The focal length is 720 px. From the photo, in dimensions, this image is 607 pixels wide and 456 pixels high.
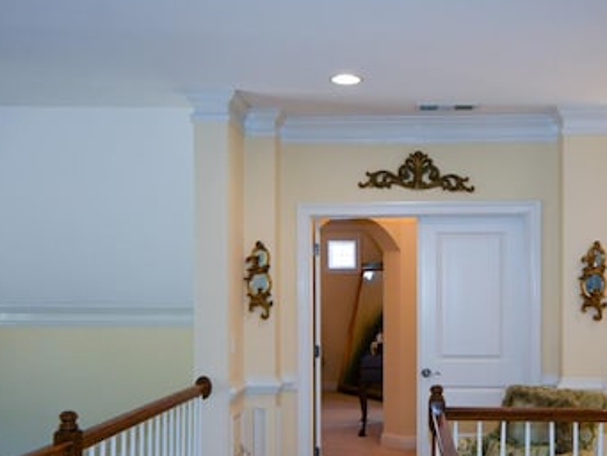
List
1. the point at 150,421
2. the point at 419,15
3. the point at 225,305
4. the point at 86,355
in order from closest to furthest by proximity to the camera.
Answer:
1. the point at 419,15
2. the point at 150,421
3. the point at 225,305
4. the point at 86,355

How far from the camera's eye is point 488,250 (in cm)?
477

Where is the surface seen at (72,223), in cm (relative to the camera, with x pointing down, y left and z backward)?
(-2, 145, -472)

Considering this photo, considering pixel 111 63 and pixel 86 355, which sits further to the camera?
pixel 86 355

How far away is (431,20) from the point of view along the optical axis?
2953 mm

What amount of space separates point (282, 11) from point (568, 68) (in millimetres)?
1533

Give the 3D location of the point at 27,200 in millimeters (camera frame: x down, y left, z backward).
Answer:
(-160, 1688, -4651)

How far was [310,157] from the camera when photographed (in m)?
4.87

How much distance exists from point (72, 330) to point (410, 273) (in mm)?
2864

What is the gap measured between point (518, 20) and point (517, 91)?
44.7 inches

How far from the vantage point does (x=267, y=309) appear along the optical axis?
183 inches

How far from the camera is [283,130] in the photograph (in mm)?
4847

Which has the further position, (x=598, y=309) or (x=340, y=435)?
(x=340, y=435)

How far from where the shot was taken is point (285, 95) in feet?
13.8

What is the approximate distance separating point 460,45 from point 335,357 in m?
7.63

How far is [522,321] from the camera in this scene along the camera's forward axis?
184 inches

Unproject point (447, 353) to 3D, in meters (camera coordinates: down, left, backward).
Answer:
(0.85, -0.98, -4.78)

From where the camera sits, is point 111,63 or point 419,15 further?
point 111,63

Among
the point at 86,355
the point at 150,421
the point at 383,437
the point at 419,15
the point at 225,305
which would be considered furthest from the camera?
the point at 383,437

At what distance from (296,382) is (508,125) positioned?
2.19 metres

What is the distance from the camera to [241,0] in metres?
2.82

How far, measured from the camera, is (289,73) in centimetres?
378

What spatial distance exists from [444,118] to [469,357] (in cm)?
160
